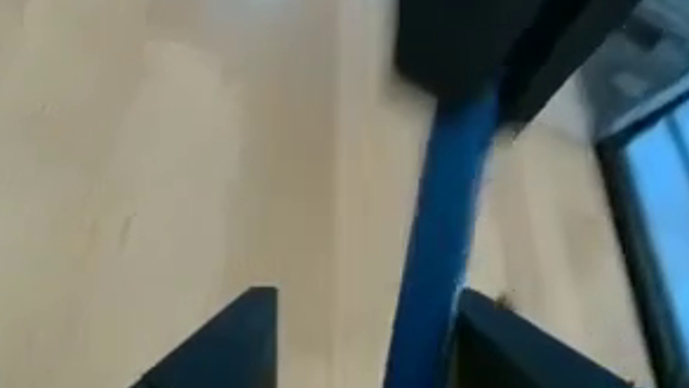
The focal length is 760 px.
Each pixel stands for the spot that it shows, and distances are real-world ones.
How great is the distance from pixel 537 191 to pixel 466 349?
1.111 feet

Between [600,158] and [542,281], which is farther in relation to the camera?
[600,158]

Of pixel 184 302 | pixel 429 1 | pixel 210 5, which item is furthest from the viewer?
pixel 210 5

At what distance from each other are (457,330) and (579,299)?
309mm

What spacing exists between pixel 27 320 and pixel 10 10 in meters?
0.13

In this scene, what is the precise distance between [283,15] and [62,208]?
174 millimetres

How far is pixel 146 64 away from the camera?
311 mm

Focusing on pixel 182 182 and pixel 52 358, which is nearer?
pixel 52 358

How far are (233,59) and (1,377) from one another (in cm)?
18.0

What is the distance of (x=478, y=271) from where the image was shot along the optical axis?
35.6cm

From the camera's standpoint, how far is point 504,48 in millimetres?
93

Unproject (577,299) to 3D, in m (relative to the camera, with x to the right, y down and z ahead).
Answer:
(0.115, 0.053, 0.389)

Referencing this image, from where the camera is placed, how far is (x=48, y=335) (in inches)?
8.88

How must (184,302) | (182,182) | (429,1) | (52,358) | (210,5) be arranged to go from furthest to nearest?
(210,5) > (182,182) > (184,302) > (52,358) > (429,1)

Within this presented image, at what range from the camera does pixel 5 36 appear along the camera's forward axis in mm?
278

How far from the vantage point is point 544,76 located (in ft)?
0.32

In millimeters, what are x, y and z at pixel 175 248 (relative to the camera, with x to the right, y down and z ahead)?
(-61, 19, 269)

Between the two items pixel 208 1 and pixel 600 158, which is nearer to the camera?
pixel 208 1

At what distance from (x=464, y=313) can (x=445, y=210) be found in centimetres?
1.3

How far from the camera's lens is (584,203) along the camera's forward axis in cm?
44.5

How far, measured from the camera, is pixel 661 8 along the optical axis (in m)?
0.42

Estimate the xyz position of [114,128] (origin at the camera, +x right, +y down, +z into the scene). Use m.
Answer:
(-0.087, -0.025, 0.283)

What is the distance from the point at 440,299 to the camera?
0.317 feet
